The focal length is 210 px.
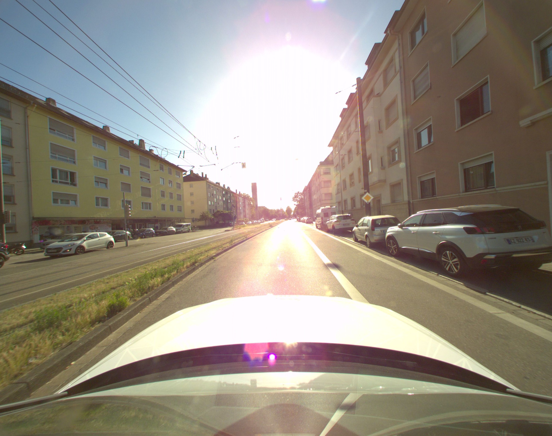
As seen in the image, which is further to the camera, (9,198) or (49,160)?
(49,160)

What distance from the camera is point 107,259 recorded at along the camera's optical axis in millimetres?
9749

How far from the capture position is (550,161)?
257 inches

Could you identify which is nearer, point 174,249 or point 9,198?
point 174,249

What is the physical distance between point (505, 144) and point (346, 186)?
2164 centimetres

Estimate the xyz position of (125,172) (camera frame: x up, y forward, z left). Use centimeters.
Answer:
(721, 3444, 2577)

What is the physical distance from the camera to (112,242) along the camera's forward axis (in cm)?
1695

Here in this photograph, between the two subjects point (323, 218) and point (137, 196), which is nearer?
point (323, 218)

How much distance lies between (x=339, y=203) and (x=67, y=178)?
124 ft

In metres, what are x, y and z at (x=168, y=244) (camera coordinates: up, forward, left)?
(-2.09, 15.75, 8.51)

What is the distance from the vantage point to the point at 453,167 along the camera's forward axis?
34.0 feet

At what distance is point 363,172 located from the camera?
20.9 metres

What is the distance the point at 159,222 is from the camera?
1653 inches

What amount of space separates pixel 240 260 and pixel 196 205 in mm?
65414

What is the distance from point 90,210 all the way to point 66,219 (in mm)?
3372

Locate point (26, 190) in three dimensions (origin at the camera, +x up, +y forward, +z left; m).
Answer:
(2.66, 21.11, 25.86)

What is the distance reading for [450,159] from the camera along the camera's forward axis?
1055 cm

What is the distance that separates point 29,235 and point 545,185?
122 feet

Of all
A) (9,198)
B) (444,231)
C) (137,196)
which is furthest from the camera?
(137,196)

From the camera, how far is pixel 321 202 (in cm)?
5339

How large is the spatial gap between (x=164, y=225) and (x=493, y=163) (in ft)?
162

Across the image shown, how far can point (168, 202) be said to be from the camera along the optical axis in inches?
1801

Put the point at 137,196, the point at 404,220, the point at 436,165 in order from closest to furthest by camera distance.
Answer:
the point at 404,220, the point at 436,165, the point at 137,196
